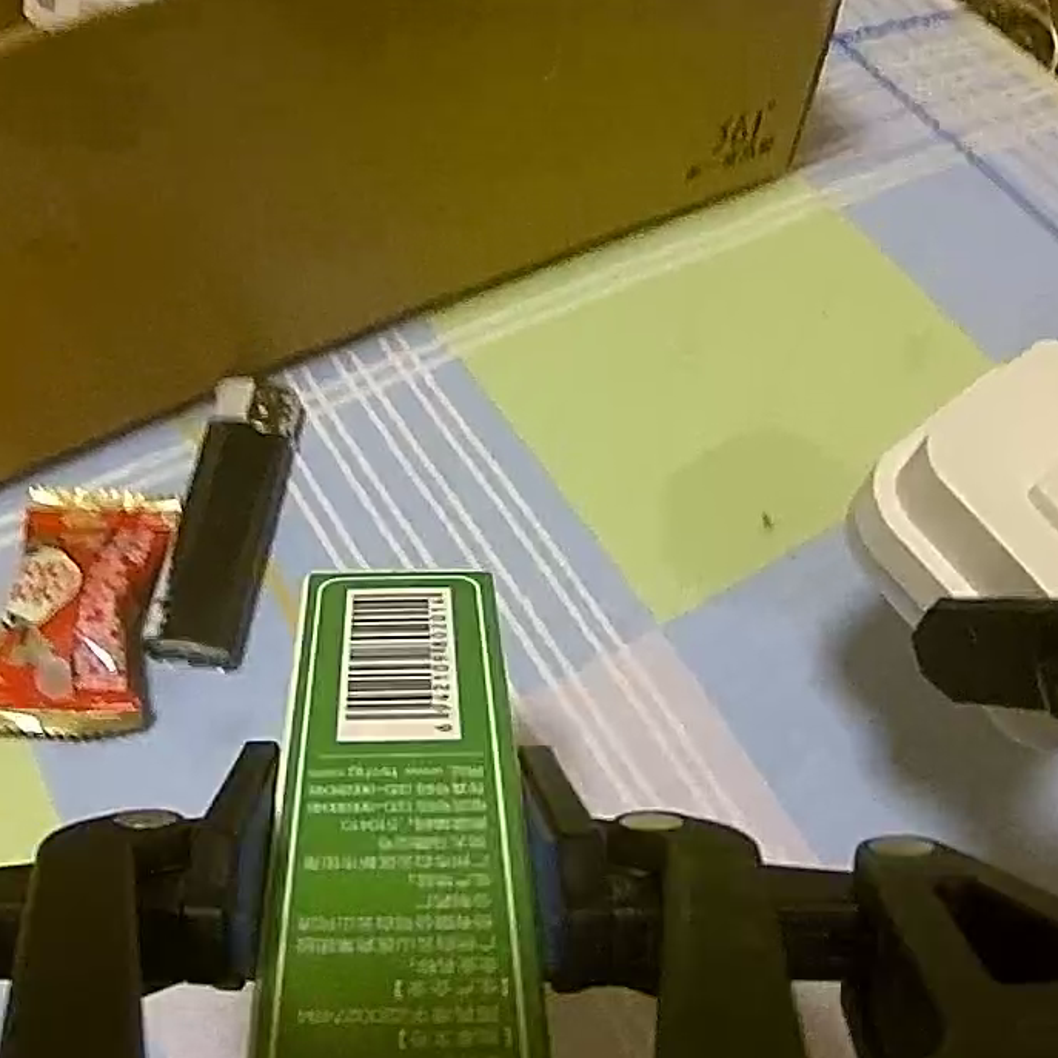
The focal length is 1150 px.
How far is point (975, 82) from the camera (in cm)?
40.8
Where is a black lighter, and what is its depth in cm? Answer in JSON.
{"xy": [250, 441], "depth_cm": 29.5}
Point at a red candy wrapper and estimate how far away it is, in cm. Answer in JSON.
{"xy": [62, 670], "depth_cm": 25.2}
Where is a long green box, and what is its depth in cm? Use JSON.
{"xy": [404, 969], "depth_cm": 10.7}
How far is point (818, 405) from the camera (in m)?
0.313
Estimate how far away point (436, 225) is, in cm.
30.0
